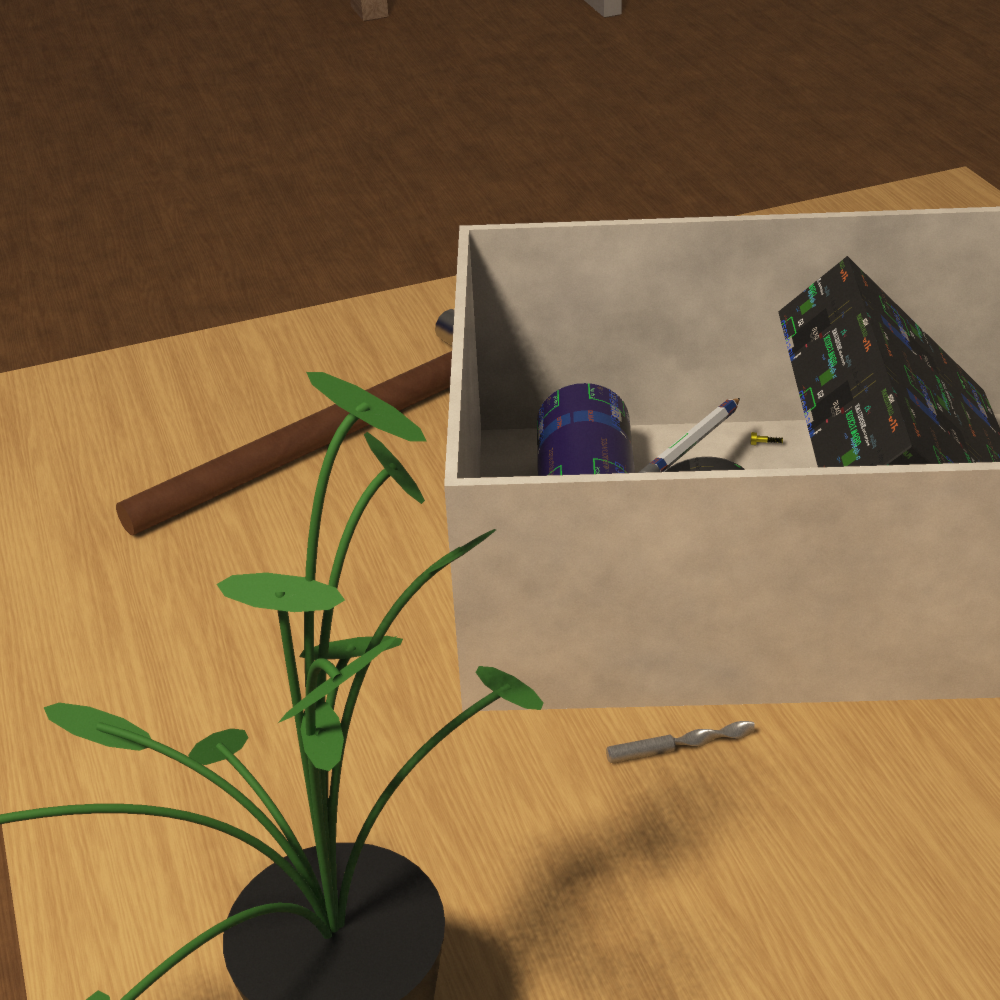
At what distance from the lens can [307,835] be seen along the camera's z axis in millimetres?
898

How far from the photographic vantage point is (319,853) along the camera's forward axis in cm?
69.7

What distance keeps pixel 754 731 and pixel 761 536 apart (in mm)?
131

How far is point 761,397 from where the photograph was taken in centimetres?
118.3

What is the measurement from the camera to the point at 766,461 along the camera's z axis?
1.155 meters

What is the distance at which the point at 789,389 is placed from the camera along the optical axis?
1.178m

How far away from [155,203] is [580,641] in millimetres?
2382

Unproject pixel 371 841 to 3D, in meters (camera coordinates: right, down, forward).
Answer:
(-0.071, 0.190, 0.893)

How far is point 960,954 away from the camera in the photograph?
2.679 feet

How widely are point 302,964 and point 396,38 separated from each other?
3.284m

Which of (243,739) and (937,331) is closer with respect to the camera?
(243,739)

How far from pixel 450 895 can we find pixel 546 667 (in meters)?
0.153

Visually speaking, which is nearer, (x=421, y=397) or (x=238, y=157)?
(x=421, y=397)

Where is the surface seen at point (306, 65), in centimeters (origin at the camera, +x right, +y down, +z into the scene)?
(-43.7, -98.2, 363.2)

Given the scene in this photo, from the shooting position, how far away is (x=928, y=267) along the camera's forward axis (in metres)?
1.116

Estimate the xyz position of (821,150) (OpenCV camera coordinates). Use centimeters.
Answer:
(63.4, -69.0, 317.0)

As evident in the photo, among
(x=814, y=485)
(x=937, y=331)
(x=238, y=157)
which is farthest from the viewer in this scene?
(x=238, y=157)

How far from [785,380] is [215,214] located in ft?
6.835

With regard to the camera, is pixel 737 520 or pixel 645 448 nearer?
pixel 737 520

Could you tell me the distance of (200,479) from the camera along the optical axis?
1.133 meters

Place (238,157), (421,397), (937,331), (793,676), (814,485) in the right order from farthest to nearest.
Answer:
(238,157) → (421,397) → (937,331) → (793,676) → (814,485)

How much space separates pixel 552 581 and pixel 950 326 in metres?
0.412

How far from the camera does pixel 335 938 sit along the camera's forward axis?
72.9 centimetres
